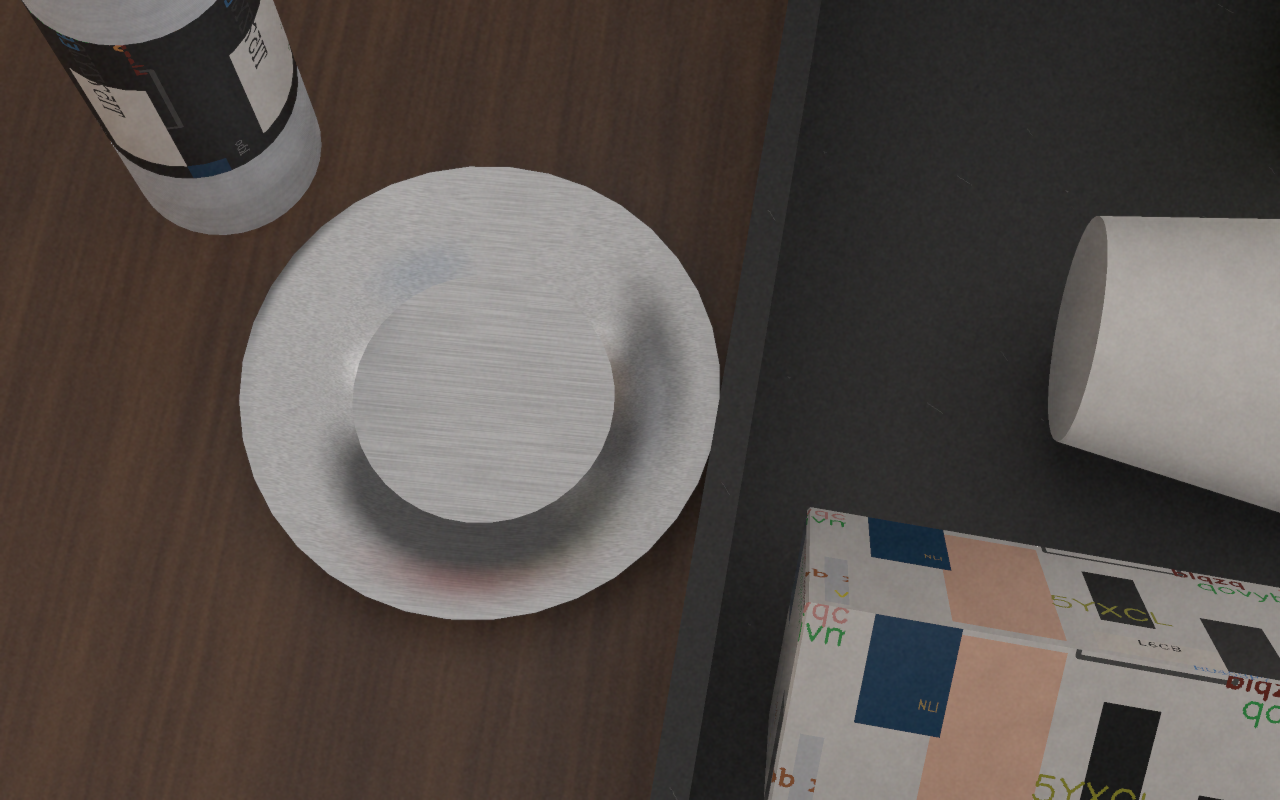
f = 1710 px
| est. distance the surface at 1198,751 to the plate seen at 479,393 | 22.9 centimeters |
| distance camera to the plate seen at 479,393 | 51.6 centimeters |
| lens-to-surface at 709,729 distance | 48.5 centimeters |
